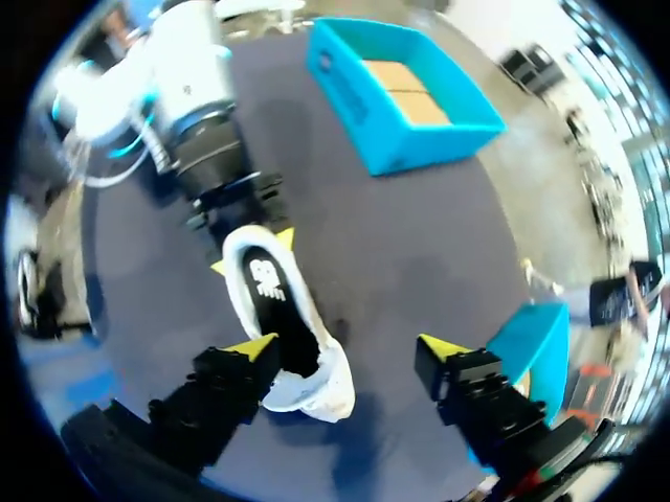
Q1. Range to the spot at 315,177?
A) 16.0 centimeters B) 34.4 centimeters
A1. B)

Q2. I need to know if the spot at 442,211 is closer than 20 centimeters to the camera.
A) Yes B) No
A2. B)

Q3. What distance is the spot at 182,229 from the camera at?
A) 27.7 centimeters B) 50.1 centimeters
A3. A)

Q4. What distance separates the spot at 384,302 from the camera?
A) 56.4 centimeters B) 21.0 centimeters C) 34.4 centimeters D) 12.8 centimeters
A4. C)

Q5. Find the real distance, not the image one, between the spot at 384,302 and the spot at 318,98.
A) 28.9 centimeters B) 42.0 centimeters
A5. B)

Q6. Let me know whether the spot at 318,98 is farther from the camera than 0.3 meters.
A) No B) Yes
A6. B)

